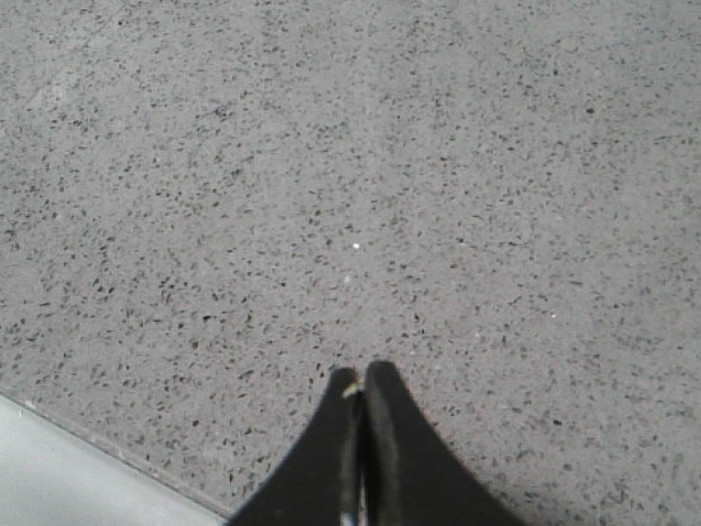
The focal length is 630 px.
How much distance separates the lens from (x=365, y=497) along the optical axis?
0.330 feet

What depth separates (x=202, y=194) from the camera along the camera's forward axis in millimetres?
268

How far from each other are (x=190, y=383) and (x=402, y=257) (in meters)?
0.09

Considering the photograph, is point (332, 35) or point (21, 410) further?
point (332, 35)

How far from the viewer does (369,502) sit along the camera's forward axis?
99 mm

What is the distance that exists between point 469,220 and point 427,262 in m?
0.03

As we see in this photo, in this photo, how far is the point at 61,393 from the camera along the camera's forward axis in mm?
229

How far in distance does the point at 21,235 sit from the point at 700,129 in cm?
29.4

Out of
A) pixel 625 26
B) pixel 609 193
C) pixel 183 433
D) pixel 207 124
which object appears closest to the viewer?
pixel 183 433

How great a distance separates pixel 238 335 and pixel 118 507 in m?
0.07

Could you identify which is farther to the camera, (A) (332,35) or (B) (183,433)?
(A) (332,35)

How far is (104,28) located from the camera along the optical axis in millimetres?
319

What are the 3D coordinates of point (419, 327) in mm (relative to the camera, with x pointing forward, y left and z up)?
(236, -26, -24)

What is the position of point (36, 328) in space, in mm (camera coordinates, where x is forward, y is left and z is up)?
(241, 118, -25)

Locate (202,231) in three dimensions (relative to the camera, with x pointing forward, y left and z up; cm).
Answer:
(25.9, 6.1, 1.3)

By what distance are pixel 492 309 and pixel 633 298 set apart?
54 millimetres

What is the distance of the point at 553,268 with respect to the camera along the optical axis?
0.25m

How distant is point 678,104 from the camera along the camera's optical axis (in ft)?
0.93

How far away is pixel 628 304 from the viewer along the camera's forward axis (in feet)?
0.78

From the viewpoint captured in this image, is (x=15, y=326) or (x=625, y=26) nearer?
(x=15, y=326)

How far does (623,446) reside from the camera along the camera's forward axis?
0.700ft

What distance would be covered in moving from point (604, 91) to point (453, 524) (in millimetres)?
269

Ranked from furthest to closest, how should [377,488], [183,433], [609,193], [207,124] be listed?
[207,124]
[609,193]
[183,433]
[377,488]
